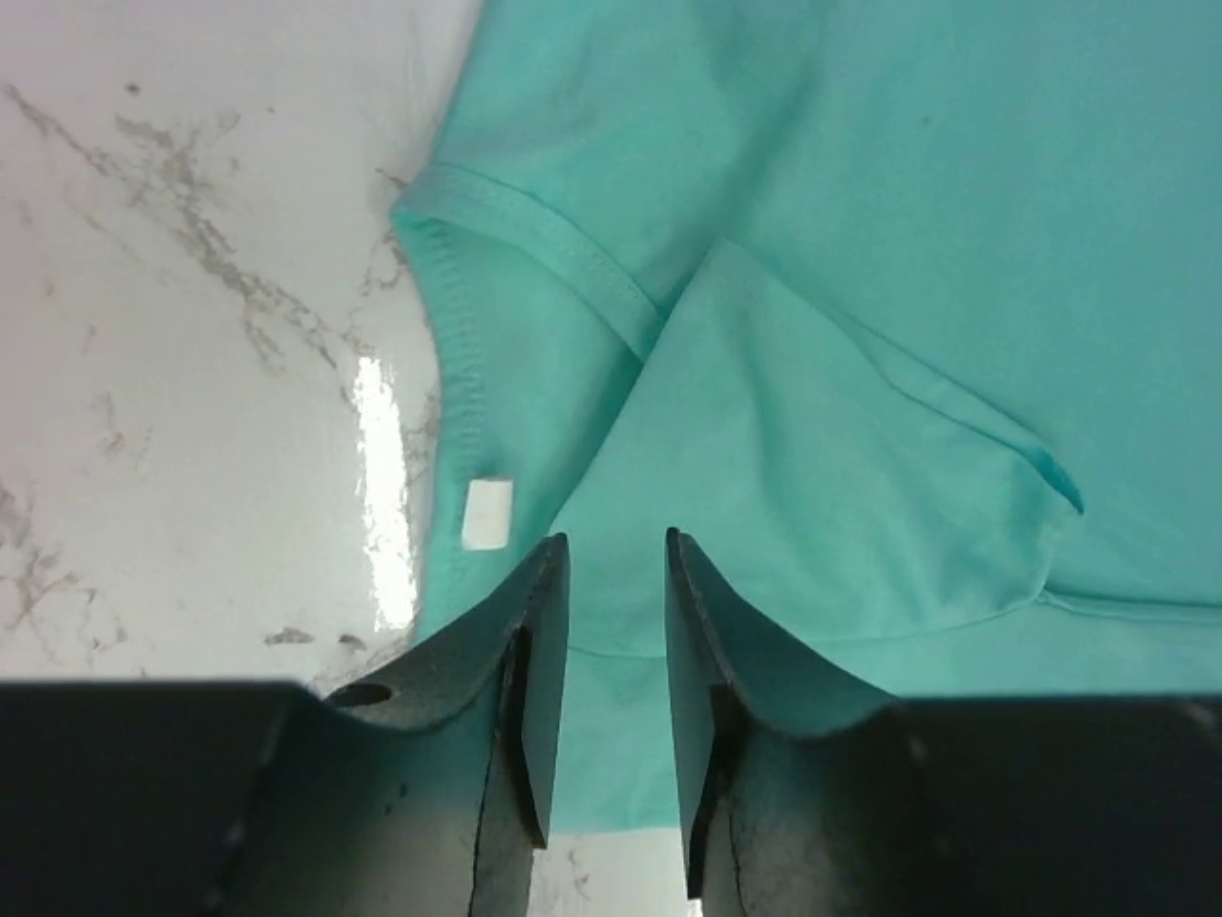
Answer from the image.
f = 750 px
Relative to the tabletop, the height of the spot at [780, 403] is 0.0 cm.
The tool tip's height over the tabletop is 9.8 cm.
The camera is 23.8 cm above the tabletop.
